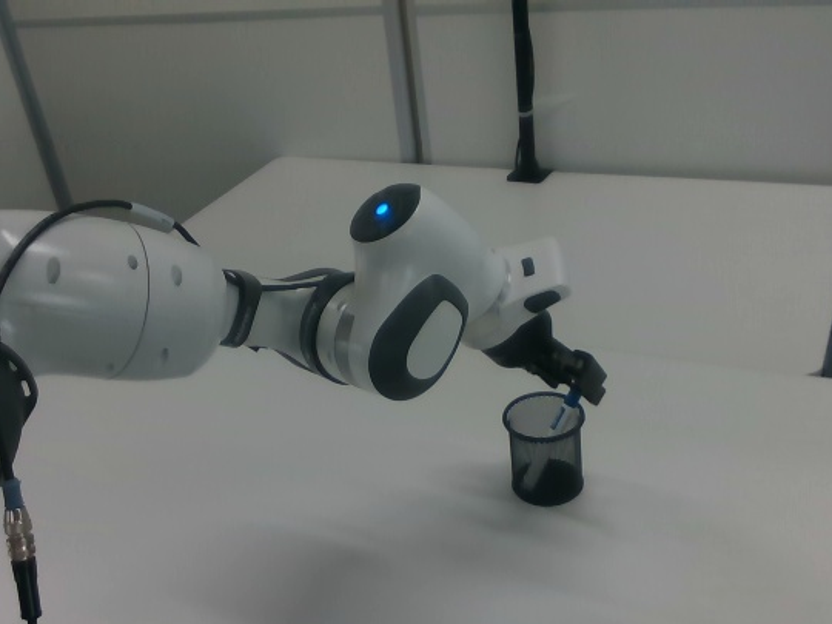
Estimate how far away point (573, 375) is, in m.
0.912
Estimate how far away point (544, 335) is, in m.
0.908
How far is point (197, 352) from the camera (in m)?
0.645
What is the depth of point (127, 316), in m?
0.604
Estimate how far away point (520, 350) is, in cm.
90.0
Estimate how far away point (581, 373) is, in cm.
91.1
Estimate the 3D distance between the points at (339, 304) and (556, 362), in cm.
24.2
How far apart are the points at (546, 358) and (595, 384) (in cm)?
6.6
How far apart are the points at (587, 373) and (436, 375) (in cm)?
19.7
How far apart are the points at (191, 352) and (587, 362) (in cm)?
42.6
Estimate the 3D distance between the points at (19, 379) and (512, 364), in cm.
49.7
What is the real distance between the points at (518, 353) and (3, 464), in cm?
50.7
